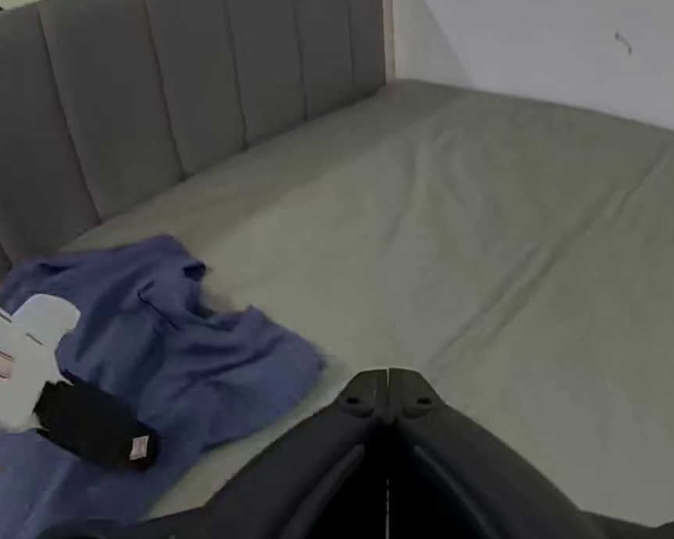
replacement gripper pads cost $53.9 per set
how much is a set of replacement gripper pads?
A set costs $53.9.
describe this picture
A black gripper points over a bed with a greyish-green sheet and a grey padded headboard, with a crumpled blue shirt and a white and black item on the left.
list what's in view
bed, padded headboard, blue shirt, white and black item, wall, gripper
At what distance from the camera does the blue shirt seen at <189, 346> appear (centimetres)? Leave out the unit.
43.1
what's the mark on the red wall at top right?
wall is white, with a small dark mark
